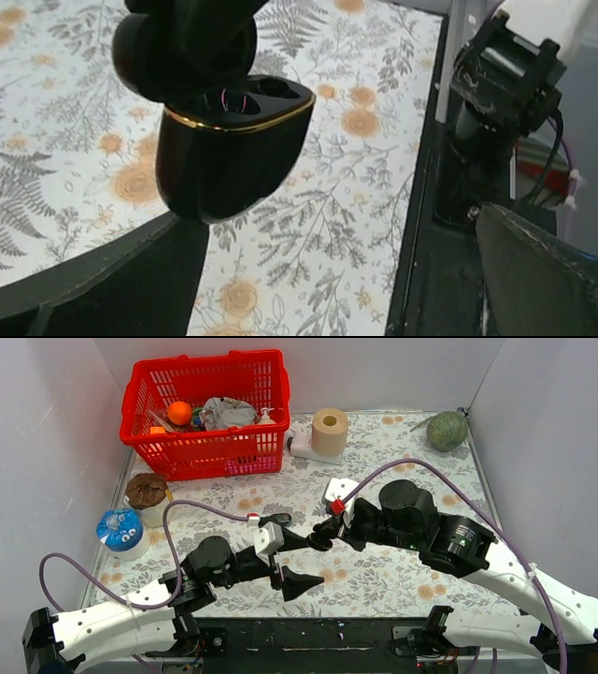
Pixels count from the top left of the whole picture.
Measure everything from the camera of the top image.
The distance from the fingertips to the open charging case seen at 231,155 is 0.048 meters.
